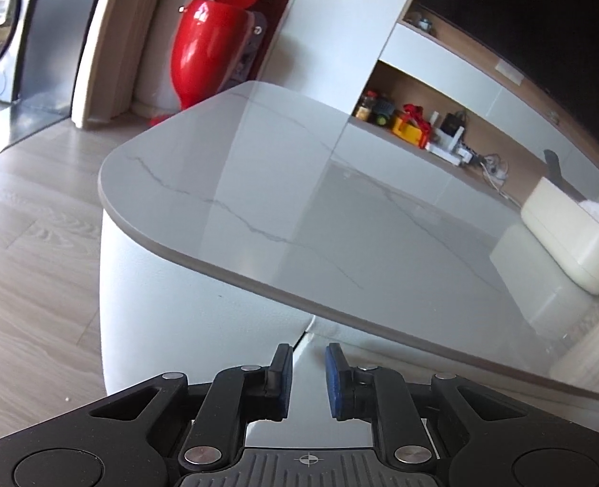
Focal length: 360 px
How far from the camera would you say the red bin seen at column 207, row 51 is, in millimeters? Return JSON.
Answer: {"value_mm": 1042}
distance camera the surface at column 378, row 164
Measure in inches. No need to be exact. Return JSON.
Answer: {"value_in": 17}
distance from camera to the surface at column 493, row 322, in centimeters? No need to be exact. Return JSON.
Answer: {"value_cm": 22}
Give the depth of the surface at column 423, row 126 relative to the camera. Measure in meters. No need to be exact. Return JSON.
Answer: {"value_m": 1.60}
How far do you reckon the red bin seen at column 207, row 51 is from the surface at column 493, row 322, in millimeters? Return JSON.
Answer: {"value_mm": 1167}
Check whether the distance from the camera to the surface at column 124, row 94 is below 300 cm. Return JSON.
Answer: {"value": true}
